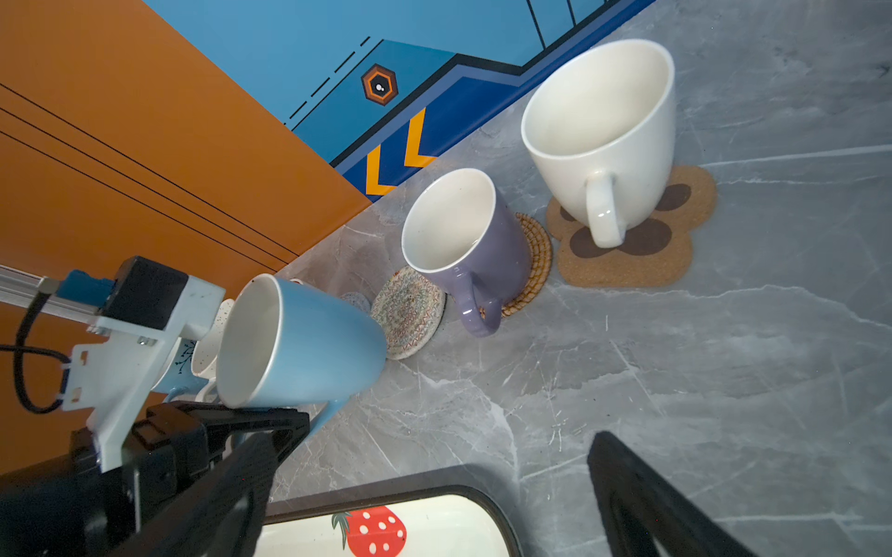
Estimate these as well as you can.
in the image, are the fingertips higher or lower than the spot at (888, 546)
Higher.
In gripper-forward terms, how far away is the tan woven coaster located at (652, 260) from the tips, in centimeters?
13.9 cm.
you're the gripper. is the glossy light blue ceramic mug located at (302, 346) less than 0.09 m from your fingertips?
No.
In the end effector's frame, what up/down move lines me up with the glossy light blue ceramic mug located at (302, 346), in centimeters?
4.4 cm down.
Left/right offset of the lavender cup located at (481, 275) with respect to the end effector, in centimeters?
3.6 cm to the right.
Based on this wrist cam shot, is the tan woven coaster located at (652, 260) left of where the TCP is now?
No.
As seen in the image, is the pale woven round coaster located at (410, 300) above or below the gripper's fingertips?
Above.
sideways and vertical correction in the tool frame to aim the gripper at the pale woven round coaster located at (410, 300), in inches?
1.0 in to the left, 3.9 in down.
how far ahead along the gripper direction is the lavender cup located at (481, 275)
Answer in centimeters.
13.8 cm.
